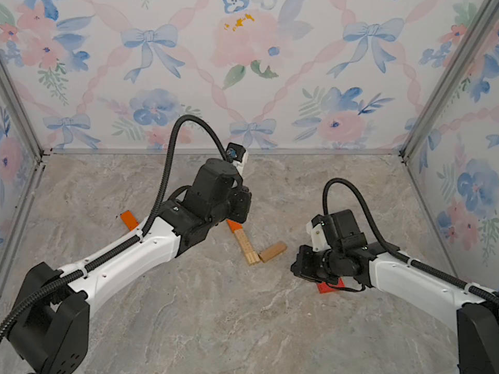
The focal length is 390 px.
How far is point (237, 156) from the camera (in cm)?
72.2
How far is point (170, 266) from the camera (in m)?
0.97
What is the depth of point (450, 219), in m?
1.07
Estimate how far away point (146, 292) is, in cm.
93.7
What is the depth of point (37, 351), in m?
0.46
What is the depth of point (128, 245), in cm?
53.1
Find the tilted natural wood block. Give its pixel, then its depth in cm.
(273, 251), 100.4 cm
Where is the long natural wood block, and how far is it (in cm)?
(248, 249), 100.3 cm
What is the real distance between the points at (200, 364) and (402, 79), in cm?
91.1
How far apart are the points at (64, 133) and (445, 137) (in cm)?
112.8
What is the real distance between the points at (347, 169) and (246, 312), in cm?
56.7
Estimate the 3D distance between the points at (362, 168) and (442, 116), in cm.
25.5
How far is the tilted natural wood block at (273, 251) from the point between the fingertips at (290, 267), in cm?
9.0
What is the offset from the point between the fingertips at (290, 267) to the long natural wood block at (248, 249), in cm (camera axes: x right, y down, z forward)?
-9.0, -3.0, 8.2
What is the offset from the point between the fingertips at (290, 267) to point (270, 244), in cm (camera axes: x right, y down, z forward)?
-2.9, -4.1, 10.0
